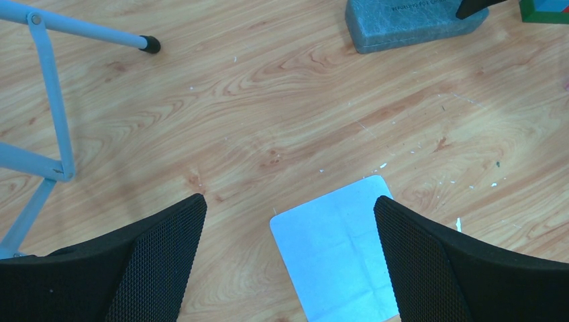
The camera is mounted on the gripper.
foreground pick, the cloth near [335, 248] vs the point at [458, 90] = The cloth near [335, 248].
depth separation the point at [158, 261] to the point at [512, 219] = 0.215 metres.
distance from the point at [512, 219] to the cloth near [335, 248] = 0.198 metres.
depth to the point at [477, 70] = 0.358 metres.
